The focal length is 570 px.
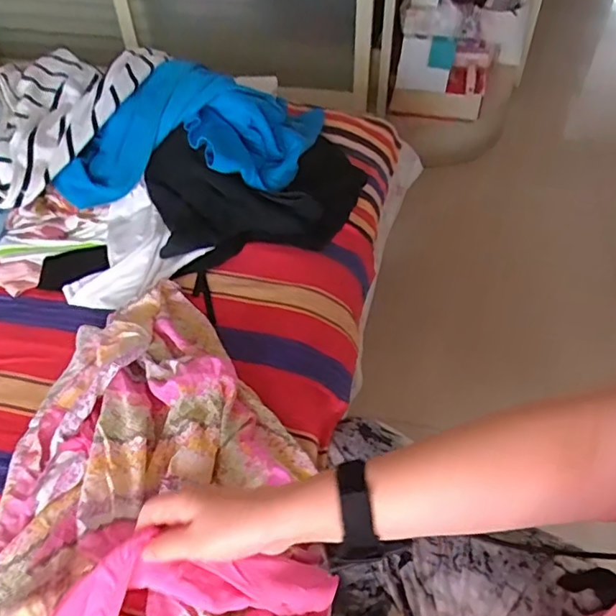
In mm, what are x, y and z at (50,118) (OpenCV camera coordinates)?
(-374, -273, 865)

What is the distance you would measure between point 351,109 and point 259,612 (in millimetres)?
1641

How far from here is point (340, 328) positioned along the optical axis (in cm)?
75.8

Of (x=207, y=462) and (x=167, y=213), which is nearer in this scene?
(x=207, y=462)

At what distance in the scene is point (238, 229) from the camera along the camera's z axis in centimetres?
84.0

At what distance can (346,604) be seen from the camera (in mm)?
756

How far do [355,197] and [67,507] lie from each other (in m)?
0.66

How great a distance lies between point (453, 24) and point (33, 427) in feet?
6.01

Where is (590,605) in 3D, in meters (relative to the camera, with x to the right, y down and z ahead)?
(0.234, 0.247, 0.444)

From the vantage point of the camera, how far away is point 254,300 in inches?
30.12

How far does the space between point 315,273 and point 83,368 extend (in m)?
0.33

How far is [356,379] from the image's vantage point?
30.71 inches

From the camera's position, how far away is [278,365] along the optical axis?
0.68 meters

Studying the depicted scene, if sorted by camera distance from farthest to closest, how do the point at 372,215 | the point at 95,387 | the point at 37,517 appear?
the point at 372,215, the point at 95,387, the point at 37,517

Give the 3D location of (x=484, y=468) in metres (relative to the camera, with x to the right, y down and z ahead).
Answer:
(0.121, 0.110, 0.376)

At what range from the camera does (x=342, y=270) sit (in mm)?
841

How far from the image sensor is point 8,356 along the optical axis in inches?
27.51

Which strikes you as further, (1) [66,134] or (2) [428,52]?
(2) [428,52]

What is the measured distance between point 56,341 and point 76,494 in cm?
23.0

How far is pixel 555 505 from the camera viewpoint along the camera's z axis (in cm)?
36.9

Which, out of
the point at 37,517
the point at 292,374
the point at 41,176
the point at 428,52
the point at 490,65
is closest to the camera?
the point at 37,517

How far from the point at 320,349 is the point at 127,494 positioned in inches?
11.34

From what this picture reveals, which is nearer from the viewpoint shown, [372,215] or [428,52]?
[372,215]
